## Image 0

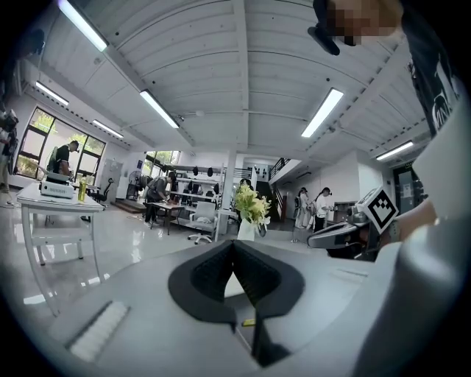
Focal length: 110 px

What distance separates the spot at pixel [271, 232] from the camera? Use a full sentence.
The camera's distance to the spot at pixel [271, 232] comes out to 341 cm.
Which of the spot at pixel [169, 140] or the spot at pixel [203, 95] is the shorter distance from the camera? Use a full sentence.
Depth-wise, of the spot at pixel [169, 140] and the spot at pixel [203, 95], the nearer is the spot at pixel [203, 95].
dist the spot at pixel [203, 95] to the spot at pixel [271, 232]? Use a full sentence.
The vector from the spot at pixel [203, 95] to the spot at pixel [271, 232] has a length of 417 cm.
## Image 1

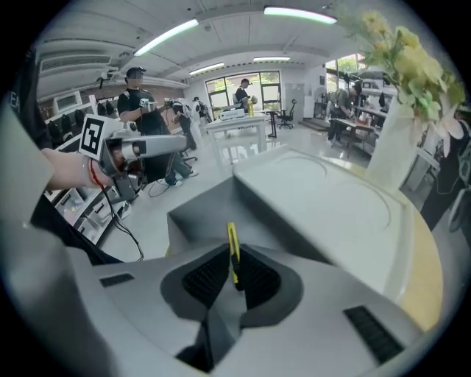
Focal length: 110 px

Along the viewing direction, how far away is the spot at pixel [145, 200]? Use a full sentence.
From where the picture was taken, the spot at pixel [145, 200] is about 171 cm away.
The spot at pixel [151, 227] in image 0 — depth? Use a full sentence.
From where the picture was taken, the spot at pixel [151, 227] in image 0 is about 242 cm away.
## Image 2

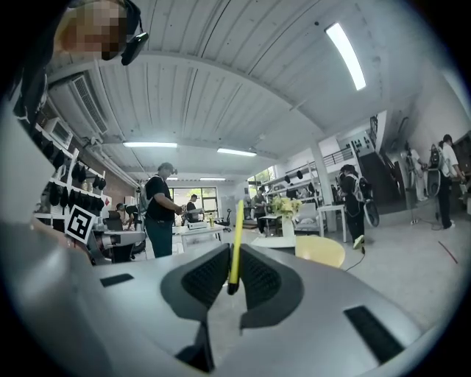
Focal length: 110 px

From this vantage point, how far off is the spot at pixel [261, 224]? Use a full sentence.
The camera sees the spot at pixel [261, 224] at a depth of 381 cm.
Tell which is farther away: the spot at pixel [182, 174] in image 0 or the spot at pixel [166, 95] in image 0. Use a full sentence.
When the spot at pixel [182, 174] in image 0 and the spot at pixel [166, 95] in image 0 are compared by camera distance, the farther is the spot at pixel [182, 174] in image 0.
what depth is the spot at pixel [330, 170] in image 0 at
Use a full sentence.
The spot at pixel [330, 170] in image 0 lies at roughly 372 cm from the camera.
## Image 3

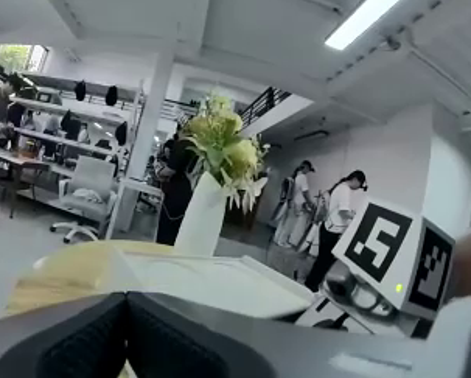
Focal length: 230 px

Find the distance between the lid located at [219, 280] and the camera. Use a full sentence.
In camera coordinates, the lid located at [219, 280] has a depth of 30 cm.
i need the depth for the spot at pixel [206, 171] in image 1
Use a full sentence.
The picture puts the spot at pixel [206, 171] in image 1 at a depth of 218 cm.
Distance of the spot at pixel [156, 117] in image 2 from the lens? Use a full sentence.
The camera sees the spot at pixel [156, 117] in image 2 at a depth of 178 cm.
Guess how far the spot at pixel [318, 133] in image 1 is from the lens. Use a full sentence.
The spot at pixel [318, 133] in image 1 has a depth from the camera of 310 cm.
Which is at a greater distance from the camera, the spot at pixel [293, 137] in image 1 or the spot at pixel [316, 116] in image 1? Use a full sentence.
When the spot at pixel [293, 137] in image 1 and the spot at pixel [316, 116] in image 1 are compared by camera distance, the farther is the spot at pixel [316, 116] in image 1.
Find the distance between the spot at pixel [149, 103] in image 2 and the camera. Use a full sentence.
The z-distance from the camera to the spot at pixel [149, 103] in image 2 is 141 cm.
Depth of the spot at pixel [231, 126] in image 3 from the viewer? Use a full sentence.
The spot at pixel [231, 126] in image 3 sits 42 cm from the camera.
